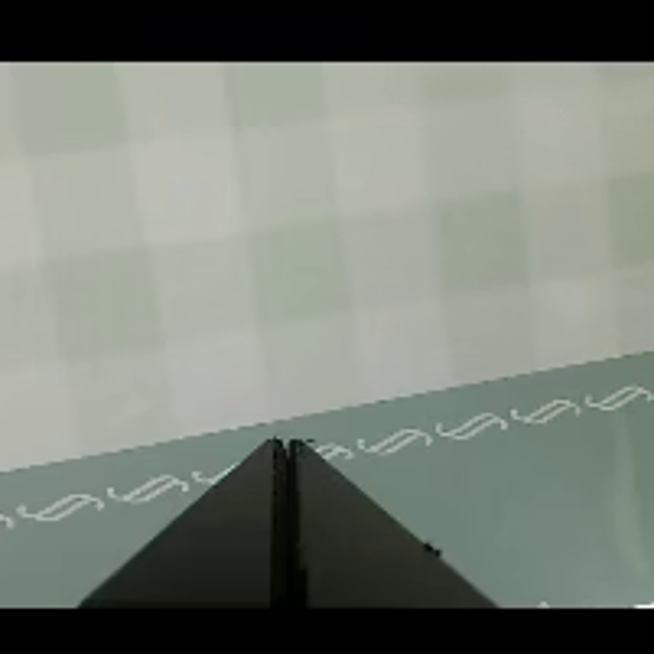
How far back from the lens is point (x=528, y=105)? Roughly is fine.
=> around 327 millimetres
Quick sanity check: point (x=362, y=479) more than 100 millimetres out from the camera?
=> yes
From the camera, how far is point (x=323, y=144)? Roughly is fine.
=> around 312 millimetres
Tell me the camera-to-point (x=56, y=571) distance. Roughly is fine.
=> around 309 millimetres
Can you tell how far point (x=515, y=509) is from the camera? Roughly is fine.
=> around 347 millimetres
